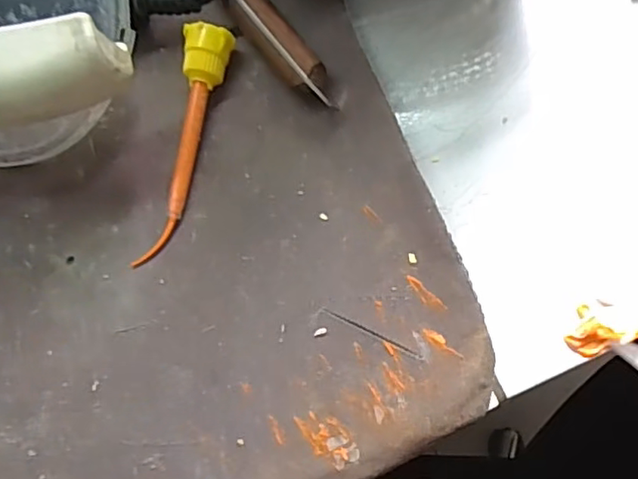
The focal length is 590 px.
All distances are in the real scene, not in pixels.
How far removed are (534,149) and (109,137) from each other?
0.522 ft

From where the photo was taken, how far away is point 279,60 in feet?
0.73

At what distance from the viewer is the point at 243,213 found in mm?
222

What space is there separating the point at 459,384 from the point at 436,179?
75 millimetres

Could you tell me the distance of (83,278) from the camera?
0.740 feet

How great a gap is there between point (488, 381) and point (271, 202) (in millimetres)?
101

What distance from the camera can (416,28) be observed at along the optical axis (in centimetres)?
23.4

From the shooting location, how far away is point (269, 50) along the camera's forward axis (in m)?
0.22

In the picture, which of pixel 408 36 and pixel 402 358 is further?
pixel 408 36

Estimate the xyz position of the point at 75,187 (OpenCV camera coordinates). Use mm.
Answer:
(-90, -18, 236)

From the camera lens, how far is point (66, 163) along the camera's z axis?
239 millimetres

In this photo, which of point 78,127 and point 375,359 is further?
point 78,127

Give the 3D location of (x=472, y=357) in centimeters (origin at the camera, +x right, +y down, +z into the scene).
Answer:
(5.3, 4.1, 19.5)

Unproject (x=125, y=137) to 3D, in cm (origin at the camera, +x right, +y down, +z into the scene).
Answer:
(-7.1, -3.7, 23.8)

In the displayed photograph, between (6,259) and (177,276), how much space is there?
65 millimetres

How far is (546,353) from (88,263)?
0.17 m

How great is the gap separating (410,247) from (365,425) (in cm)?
6.4

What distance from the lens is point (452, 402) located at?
0.19 meters

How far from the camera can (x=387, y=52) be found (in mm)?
232

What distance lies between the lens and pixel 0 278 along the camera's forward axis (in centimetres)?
23.0

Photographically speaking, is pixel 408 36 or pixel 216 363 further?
pixel 408 36
